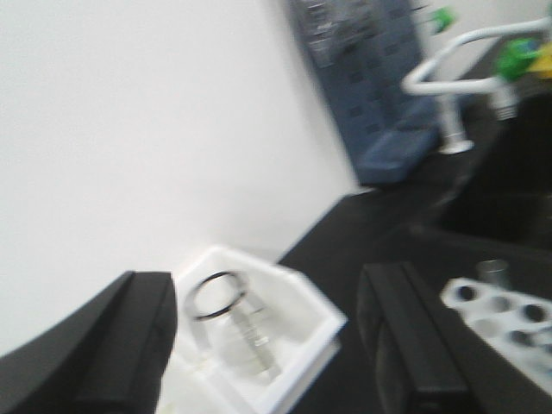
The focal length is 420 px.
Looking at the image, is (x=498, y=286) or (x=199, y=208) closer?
(x=498, y=286)

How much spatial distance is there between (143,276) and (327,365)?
48.6 cm

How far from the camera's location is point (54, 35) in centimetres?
50.9

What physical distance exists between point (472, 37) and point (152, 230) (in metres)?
0.69

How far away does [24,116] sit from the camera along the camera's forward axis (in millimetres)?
493

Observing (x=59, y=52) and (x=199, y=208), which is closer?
(x=59, y=52)

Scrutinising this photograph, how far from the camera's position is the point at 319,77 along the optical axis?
0.77m

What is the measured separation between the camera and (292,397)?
496mm

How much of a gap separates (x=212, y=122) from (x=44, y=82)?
24.0 centimetres

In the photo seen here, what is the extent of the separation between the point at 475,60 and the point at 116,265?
1141 millimetres

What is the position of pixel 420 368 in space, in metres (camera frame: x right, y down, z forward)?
(0.028, 0.033, 0.079)

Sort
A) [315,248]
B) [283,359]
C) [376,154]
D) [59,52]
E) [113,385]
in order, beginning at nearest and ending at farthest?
[113,385], [59,52], [283,359], [315,248], [376,154]

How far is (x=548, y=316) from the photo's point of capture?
1.228ft

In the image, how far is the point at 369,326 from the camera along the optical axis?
0.10 meters

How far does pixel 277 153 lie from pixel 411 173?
0.922 ft

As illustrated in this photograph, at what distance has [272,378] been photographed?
21.25 inches

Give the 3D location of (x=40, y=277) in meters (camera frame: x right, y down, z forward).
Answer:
(-0.271, 0.104, 0.515)

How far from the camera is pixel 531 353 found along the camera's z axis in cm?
35.2

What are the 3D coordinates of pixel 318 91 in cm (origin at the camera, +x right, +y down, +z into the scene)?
(9.8, -18.4, 78.9)

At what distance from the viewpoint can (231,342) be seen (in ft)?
1.80

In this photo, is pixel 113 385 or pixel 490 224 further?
pixel 490 224

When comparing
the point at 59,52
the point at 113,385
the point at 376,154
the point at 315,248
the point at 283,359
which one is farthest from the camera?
the point at 376,154

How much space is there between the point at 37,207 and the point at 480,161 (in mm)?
736
